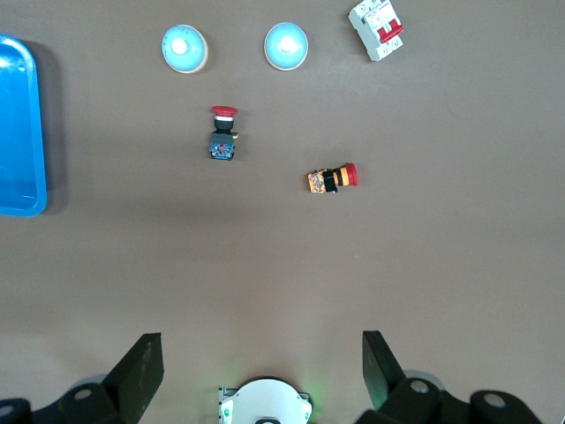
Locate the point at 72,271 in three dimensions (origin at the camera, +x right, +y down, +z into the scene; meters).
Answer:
(-0.381, 0.104, 0.609)

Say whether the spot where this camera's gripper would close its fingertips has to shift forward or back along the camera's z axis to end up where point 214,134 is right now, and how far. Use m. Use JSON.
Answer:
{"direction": "forward", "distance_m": 0.351}

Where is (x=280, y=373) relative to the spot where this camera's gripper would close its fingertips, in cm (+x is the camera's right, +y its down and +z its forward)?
(0.2, 26.8, 53.5)

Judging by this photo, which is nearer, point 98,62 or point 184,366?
point 98,62

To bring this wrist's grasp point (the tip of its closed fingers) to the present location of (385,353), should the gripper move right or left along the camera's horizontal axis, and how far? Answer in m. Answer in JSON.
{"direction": "right", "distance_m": 0.048}

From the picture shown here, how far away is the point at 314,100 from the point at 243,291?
359mm

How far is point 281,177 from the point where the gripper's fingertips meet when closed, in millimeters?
420

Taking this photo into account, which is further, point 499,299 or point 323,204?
point 499,299

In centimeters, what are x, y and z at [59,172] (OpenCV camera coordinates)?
(-36.6, -6.6, 55.0)

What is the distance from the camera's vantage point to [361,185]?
577 mm

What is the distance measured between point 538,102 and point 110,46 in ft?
2.183

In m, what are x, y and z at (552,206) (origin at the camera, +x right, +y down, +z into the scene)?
(0.475, -0.013, 0.601)

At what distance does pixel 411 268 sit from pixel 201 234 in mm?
387

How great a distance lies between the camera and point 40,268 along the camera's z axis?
0.604 metres

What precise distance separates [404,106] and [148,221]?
0.462 m

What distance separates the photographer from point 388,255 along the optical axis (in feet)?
2.037

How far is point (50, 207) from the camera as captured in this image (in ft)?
1.865

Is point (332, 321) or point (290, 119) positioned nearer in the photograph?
point (290, 119)

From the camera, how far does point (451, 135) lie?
55.5 cm

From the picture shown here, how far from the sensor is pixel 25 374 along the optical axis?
677 mm

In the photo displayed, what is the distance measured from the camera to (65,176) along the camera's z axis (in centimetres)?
55.3

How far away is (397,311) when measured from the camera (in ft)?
2.164

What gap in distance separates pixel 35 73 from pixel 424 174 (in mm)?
607

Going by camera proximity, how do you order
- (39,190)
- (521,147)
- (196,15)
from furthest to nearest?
(521,147), (39,190), (196,15)

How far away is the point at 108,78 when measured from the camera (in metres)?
0.508

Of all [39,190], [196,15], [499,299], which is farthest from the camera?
[499,299]

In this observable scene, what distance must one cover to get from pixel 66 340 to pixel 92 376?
95 mm
